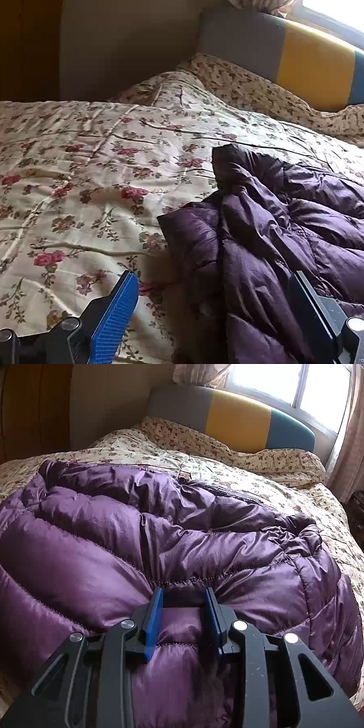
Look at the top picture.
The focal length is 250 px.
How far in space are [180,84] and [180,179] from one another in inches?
21.46

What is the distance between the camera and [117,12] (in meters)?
1.176

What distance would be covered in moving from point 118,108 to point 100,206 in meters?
0.298

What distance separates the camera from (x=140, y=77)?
4.552 ft

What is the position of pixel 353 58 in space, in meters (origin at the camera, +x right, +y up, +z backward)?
(0.783, 0.628, -0.883)

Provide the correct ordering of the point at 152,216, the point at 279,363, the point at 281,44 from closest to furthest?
the point at 279,363 < the point at 152,216 < the point at 281,44

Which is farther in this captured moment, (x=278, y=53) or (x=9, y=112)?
(x=278, y=53)

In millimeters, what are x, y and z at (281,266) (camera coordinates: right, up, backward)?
(67, -57, -154)

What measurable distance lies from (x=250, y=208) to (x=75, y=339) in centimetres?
16.3

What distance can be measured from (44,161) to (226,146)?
265 millimetres

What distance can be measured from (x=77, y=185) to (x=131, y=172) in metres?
0.072

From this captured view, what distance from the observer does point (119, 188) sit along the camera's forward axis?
0.930 feet

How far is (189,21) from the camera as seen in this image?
1.169 meters

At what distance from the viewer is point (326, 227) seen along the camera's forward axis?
7.50 inches

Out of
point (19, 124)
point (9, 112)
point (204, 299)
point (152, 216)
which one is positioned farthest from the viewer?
point (9, 112)

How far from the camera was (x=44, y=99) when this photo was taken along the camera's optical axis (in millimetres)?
1366

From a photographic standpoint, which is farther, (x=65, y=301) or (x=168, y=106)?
(x=168, y=106)

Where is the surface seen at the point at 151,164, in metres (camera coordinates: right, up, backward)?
(-0.042, 0.024, -0.343)

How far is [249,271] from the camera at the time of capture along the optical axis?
15.2 centimetres

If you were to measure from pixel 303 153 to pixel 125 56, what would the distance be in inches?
49.28

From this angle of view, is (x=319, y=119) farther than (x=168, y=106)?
Yes

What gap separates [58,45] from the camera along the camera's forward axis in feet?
4.249

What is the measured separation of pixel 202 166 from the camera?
0.355 metres
